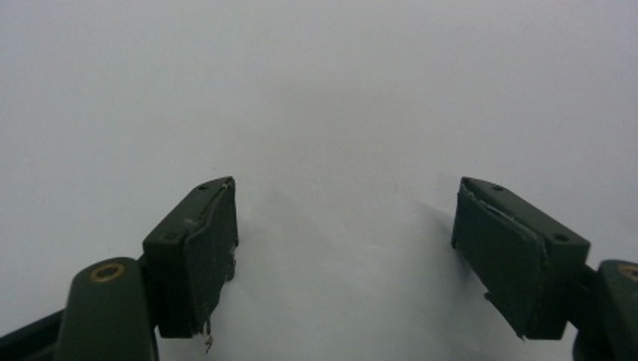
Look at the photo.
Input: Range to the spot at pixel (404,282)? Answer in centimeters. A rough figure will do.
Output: About 13 cm.
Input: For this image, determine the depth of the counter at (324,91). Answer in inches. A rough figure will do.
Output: About 7 in.
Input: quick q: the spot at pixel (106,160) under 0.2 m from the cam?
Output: Yes.
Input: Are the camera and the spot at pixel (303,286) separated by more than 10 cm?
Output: Yes.
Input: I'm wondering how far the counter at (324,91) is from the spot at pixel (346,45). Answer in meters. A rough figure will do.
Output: About 0.03 m.
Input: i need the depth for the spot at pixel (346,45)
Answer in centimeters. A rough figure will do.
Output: About 18 cm.
